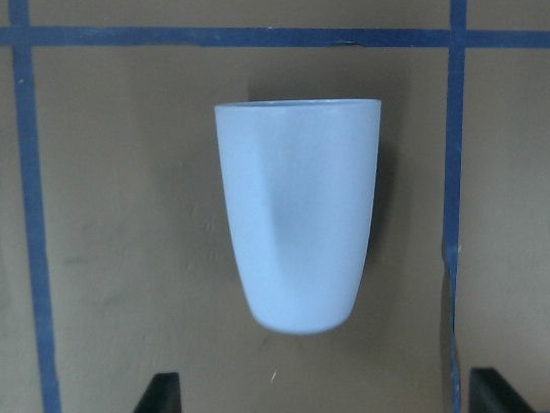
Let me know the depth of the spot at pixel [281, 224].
About 0.208 metres.
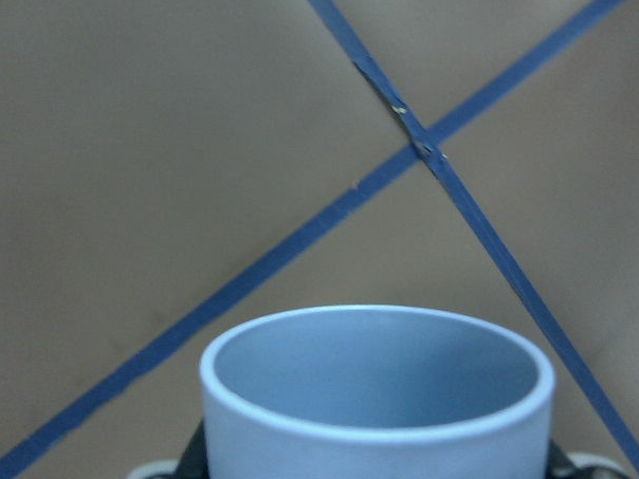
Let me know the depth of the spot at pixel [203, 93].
About 0.211 metres.
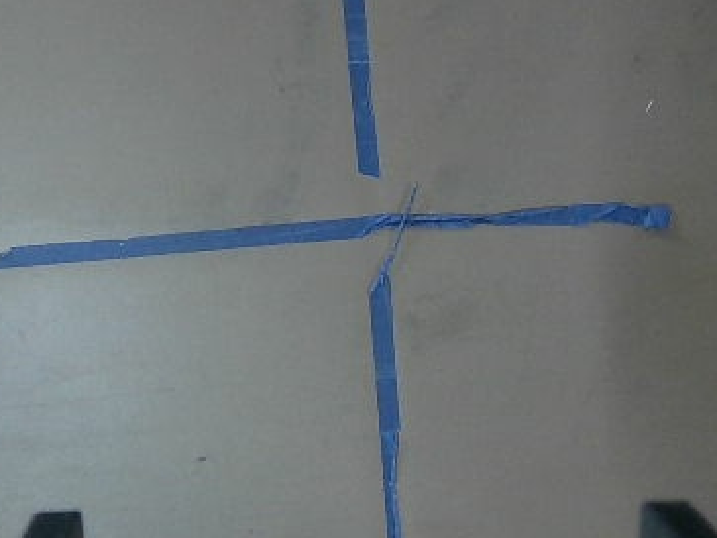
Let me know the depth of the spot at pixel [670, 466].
About 0.460 metres.
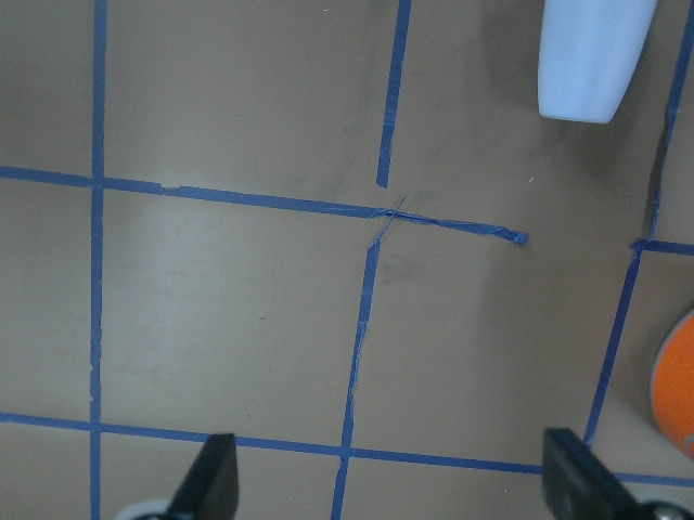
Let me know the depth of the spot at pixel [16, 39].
About 0.404 metres.
